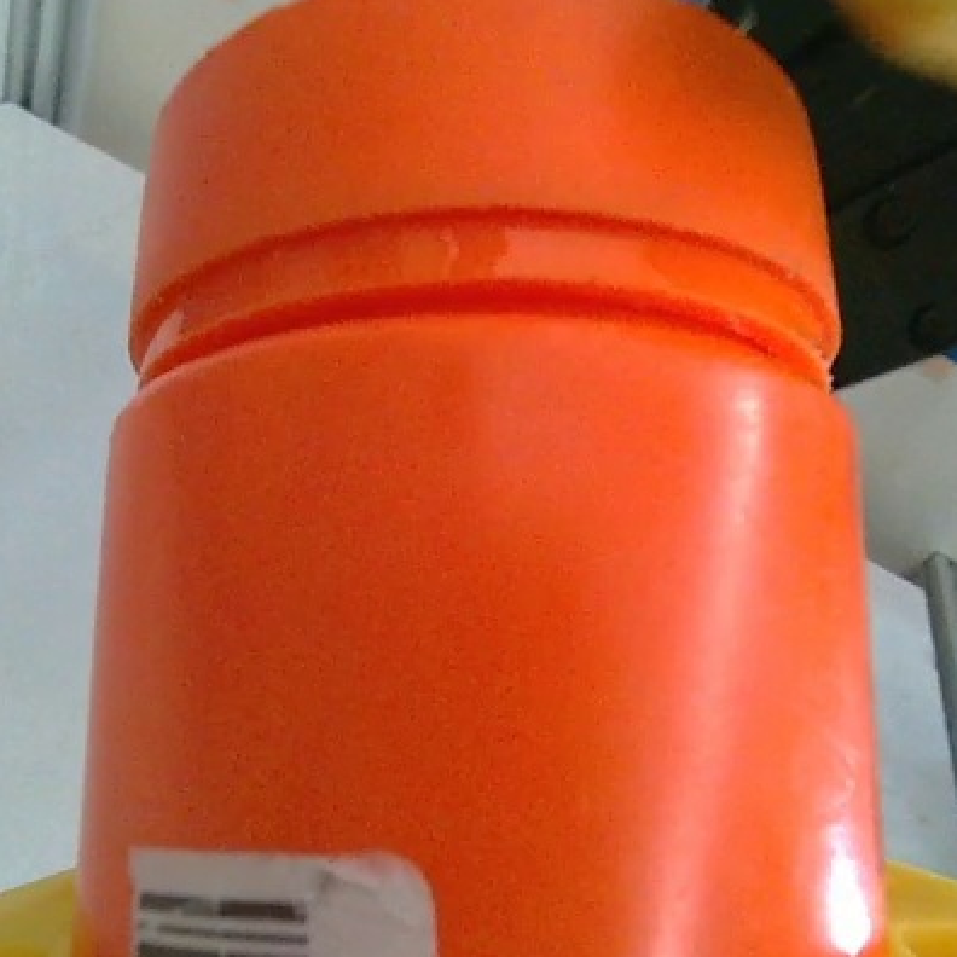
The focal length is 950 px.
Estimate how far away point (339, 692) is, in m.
0.049
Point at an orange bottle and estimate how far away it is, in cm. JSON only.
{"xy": [484, 810], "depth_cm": 4.7}
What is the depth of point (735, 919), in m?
0.049
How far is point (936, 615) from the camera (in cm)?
64.0
